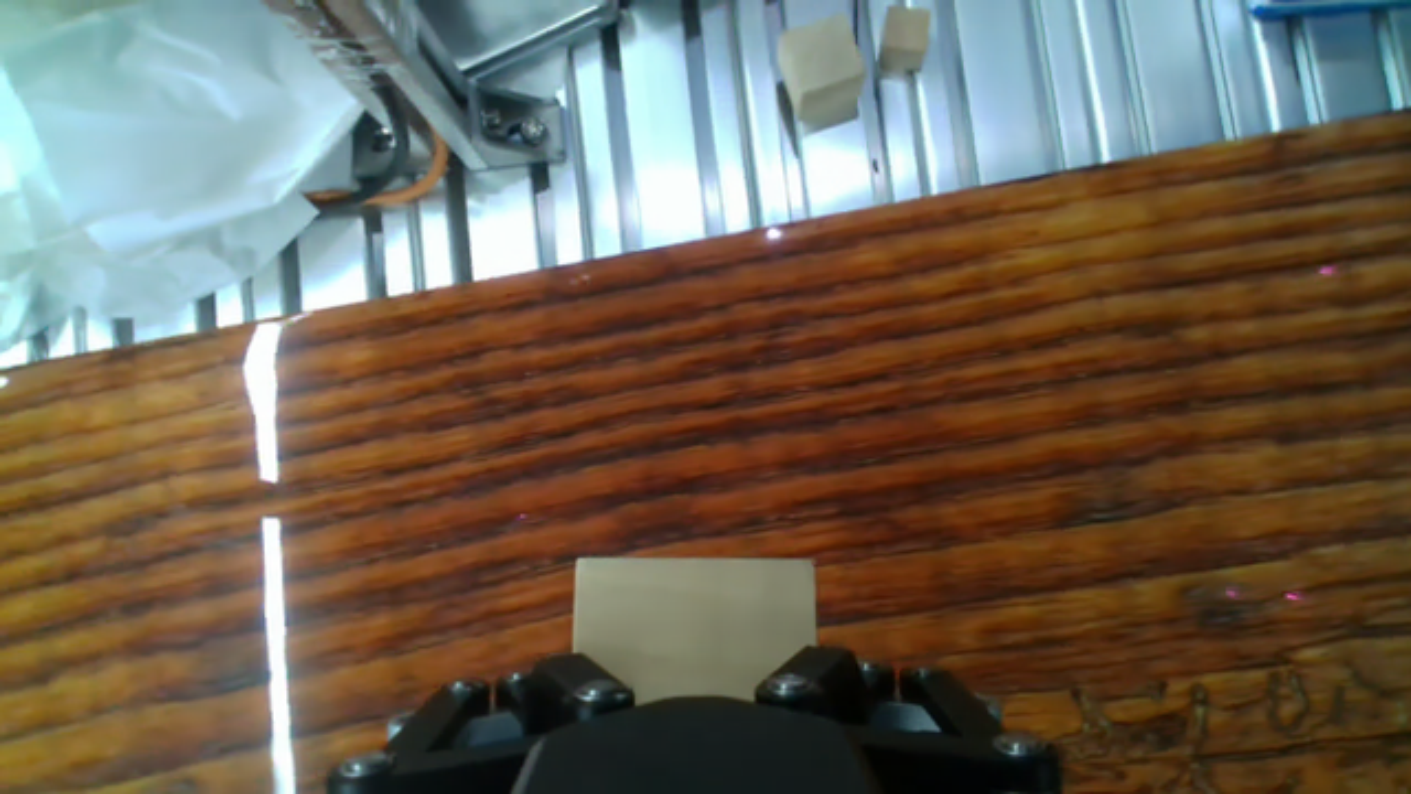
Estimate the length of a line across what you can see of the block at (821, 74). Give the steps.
Actual span ≈ 3.5 cm
Endpoints: (785, 85), (861, 62)
Apparent span = √((861 − 785)² + (85 − 62)²) = 79 px
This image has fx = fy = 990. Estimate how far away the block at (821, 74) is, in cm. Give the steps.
Depth = focal length × actual span ÷ apparent span = 990 × 3.5 ÷ 79 = 43.9 cm
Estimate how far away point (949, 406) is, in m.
0.45
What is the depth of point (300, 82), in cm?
41.5
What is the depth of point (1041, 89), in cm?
46.6
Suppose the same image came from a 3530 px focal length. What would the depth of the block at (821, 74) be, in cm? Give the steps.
Depth = focal length × actual span ÷ apparent span = 3530 × 3.5 ÷ 79 = 156.4 cm
